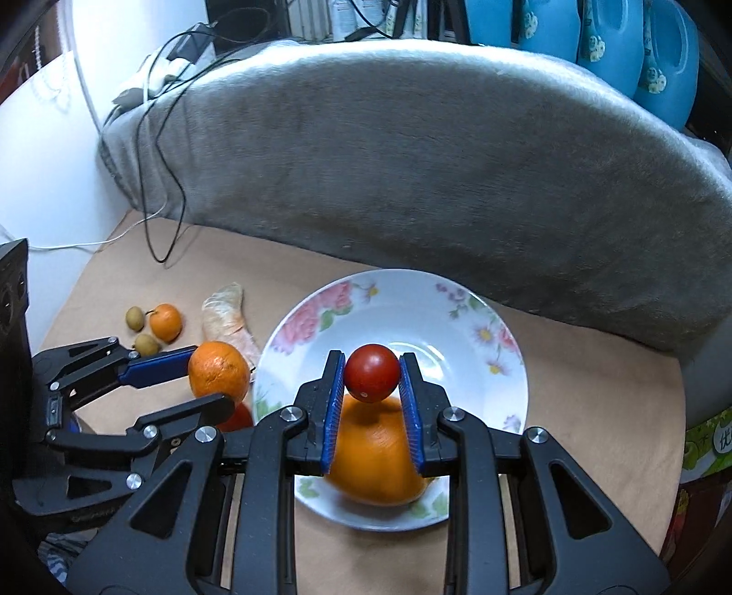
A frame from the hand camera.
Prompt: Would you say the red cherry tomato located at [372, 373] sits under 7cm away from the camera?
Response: No

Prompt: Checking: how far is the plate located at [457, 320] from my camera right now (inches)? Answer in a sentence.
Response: In this image, the depth of the plate located at [457, 320] is roughly 7.6in.

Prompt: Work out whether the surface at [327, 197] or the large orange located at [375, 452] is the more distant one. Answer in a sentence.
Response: Of the surface at [327, 197] and the large orange located at [375, 452], the more distant from the viewpoint is the surface at [327, 197].

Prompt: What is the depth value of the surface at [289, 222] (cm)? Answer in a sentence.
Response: In camera coordinates, the surface at [289, 222] has a depth of 25.8cm.

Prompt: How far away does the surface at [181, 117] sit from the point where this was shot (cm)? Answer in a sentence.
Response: From the lens, the surface at [181, 117] is about 18.9cm away.

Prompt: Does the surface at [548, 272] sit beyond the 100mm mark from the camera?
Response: Yes

